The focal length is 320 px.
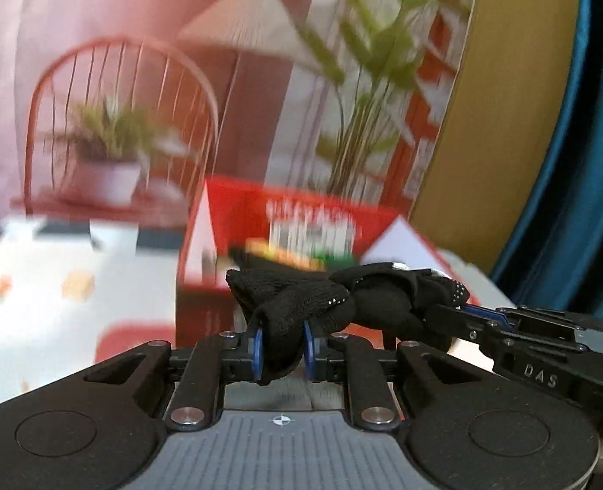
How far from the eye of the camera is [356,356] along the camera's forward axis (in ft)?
0.298

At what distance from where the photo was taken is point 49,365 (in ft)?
0.792

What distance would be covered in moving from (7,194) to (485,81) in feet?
3.771

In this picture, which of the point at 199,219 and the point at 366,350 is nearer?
the point at 366,350

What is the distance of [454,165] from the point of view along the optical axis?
73.8 cm

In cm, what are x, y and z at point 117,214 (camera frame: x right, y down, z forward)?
(-39.2, -6.5, 61.2)

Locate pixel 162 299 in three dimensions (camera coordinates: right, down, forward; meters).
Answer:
(-0.178, 0.070, 0.387)

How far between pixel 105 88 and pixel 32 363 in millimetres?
490

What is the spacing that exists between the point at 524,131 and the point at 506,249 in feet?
1.015

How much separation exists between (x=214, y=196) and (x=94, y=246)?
0.700 feet

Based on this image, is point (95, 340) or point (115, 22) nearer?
point (95, 340)

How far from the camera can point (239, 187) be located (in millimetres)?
434

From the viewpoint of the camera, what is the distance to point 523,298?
2.126ft

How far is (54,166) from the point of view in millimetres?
509

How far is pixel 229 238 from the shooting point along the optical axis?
46.8cm

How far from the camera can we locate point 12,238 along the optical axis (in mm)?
374

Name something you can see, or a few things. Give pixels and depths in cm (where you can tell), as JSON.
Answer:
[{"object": "white patterned tablecloth", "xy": [50, 297], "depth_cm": 31.4}, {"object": "open red strawberry box", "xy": [288, 220], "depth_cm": 47.0}, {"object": "blue curtain", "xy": [569, 168]}]

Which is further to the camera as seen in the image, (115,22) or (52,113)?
(52,113)
